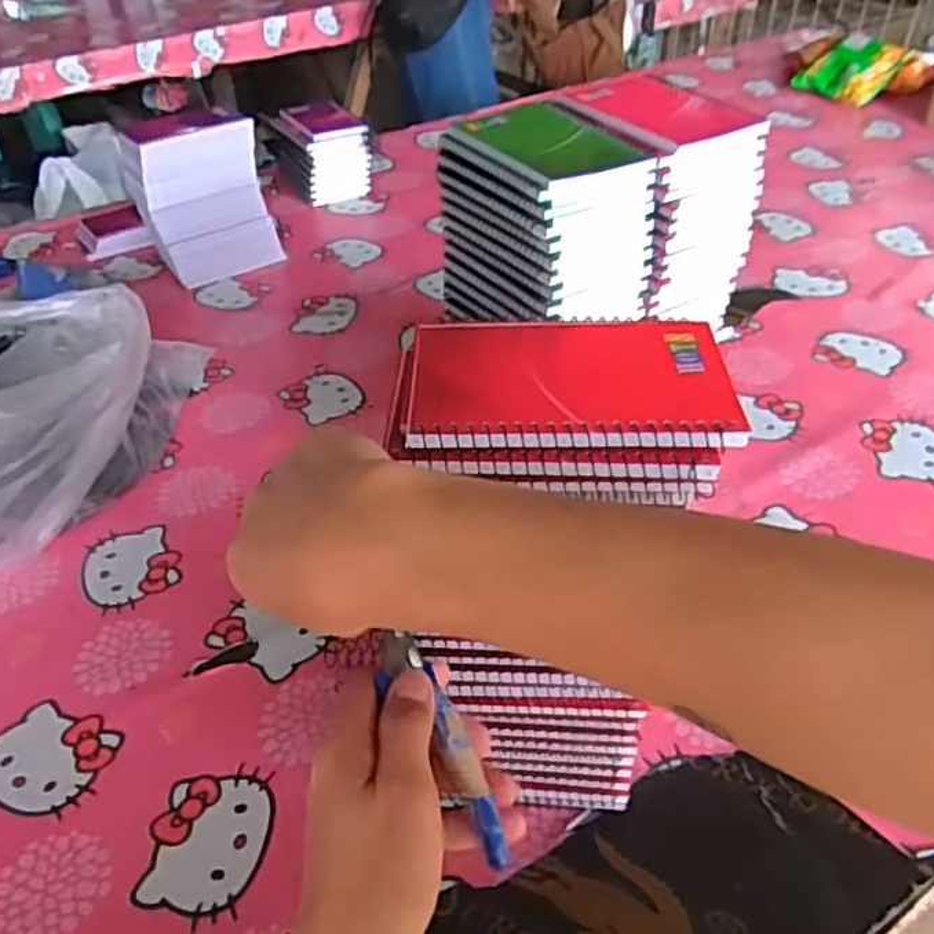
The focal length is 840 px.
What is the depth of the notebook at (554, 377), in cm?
35.1
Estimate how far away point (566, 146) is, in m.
0.542
